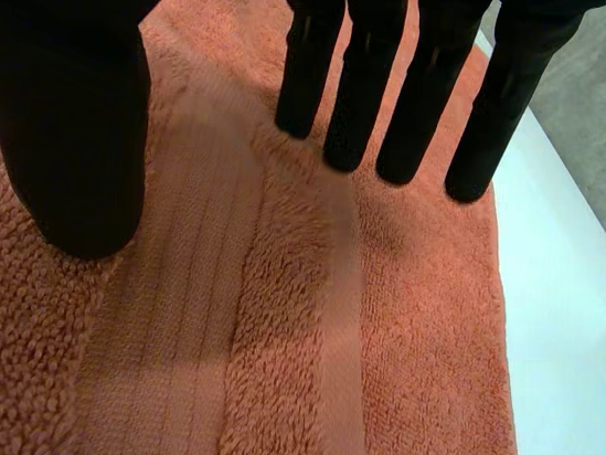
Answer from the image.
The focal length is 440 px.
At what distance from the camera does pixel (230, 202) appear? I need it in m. 0.136 metres.
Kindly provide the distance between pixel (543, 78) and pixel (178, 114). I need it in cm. 55.6 centimetres.
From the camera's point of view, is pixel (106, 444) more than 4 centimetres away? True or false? True.
